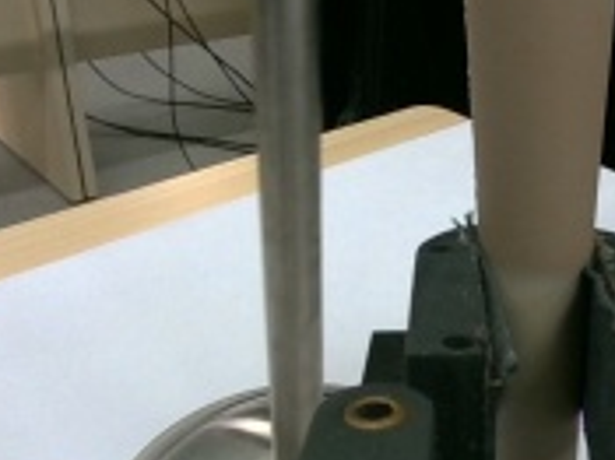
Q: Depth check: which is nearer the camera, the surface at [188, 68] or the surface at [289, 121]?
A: the surface at [289, 121]
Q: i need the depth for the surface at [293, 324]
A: 0.242 meters
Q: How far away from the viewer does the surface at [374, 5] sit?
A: 1.517 meters
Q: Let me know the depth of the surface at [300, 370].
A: 0.252 meters
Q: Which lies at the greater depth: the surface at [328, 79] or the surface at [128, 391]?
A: the surface at [328, 79]
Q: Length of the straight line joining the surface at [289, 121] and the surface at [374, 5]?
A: 1.380 meters
